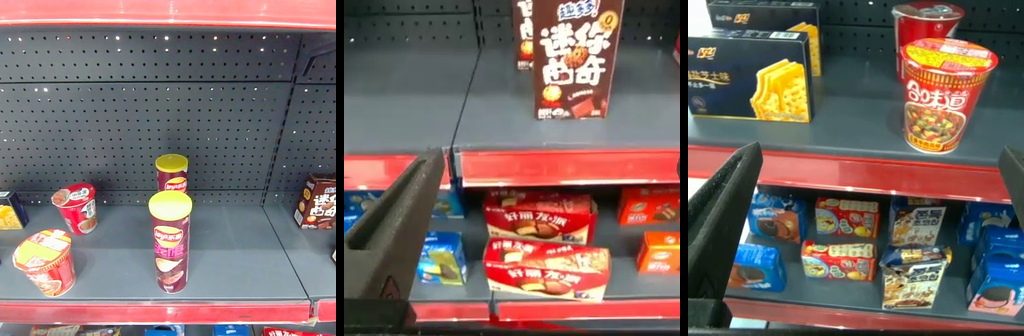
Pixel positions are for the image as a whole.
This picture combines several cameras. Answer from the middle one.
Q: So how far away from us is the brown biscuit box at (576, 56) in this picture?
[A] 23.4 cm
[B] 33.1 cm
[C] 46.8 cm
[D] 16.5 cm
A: [B] 33.1 cm
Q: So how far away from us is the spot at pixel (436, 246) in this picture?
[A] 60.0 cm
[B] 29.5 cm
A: [A] 60.0 cm
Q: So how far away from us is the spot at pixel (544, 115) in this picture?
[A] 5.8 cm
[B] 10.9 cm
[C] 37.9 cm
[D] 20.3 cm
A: [C] 37.9 cm
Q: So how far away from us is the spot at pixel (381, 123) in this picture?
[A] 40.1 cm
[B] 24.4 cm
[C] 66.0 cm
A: [A] 40.1 cm
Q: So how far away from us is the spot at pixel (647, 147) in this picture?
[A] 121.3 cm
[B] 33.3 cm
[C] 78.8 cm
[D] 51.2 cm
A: [B] 33.3 cm
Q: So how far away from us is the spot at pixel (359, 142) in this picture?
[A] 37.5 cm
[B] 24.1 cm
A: [A] 37.5 cm
